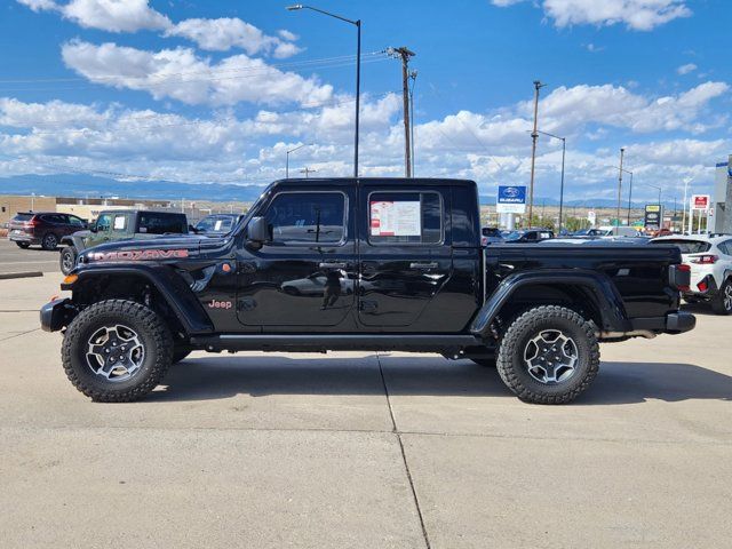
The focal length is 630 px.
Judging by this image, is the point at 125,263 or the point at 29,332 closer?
the point at 125,263

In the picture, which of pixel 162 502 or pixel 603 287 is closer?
pixel 162 502

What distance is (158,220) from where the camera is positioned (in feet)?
55.5

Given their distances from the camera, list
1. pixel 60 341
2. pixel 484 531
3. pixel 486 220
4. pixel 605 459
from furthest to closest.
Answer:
pixel 486 220
pixel 60 341
pixel 605 459
pixel 484 531

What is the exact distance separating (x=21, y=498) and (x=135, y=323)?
6.47ft

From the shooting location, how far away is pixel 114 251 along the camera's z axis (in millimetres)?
5504

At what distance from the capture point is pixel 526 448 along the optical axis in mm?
4496

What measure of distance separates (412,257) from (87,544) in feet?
10.8

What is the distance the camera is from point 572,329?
5461mm

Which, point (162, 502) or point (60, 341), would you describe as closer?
point (162, 502)

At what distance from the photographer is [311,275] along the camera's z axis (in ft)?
17.9

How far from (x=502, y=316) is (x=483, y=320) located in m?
0.44

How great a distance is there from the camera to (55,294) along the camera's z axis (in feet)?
41.2

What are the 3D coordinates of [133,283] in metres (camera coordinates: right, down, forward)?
(-2.10, 0.08, 5.71)

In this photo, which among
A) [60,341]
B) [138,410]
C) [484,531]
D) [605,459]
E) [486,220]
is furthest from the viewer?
[486,220]

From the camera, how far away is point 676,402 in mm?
5789

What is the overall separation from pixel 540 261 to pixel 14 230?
2786 cm

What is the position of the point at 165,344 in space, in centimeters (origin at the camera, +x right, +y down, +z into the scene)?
(-172, 60, 541)

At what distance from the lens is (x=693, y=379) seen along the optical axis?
6695 mm

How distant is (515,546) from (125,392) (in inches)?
141

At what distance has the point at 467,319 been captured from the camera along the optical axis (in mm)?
5574

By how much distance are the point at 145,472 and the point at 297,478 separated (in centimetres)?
96

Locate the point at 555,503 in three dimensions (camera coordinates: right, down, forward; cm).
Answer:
(109, 132, 363)
